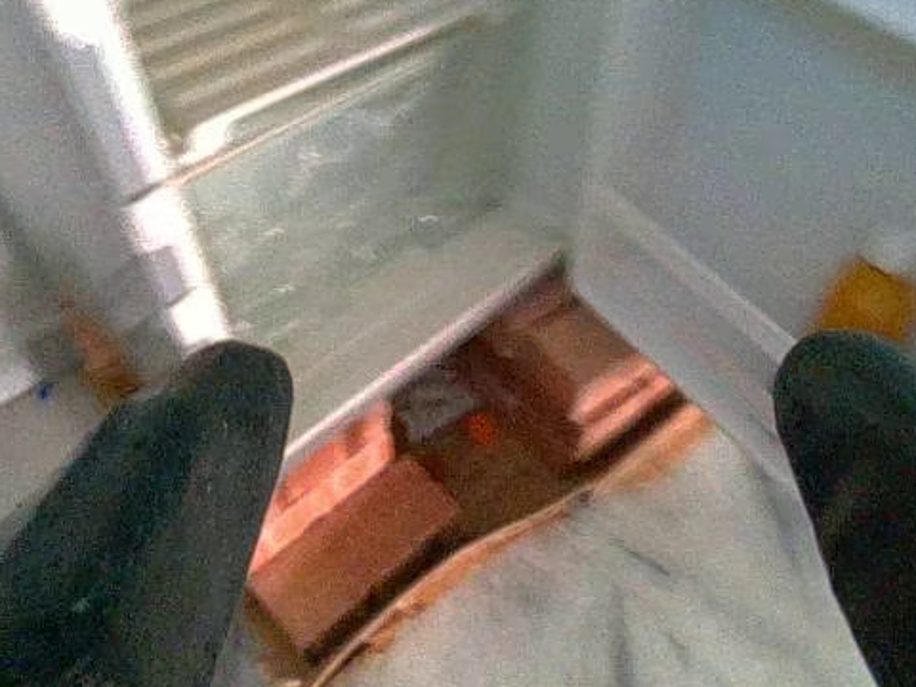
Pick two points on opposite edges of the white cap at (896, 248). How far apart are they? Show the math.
Actual span ≈ 2.5 cm
Edges: (885, 272), (906, 229)
Apparent span = √((906 - 885)² + (272 - 229)²) = 48 px
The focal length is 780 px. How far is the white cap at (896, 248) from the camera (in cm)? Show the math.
Depth = focal length × actual span / apparent span = 780 × 2.5 / 48 = 40.6 cm
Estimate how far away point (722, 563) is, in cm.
84.6
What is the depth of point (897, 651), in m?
0.077
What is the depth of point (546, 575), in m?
0.826
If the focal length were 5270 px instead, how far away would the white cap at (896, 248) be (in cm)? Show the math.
Depth = focal length × actual span / apparent span = 5270 × 2.5 / 48 = 274.5 cm
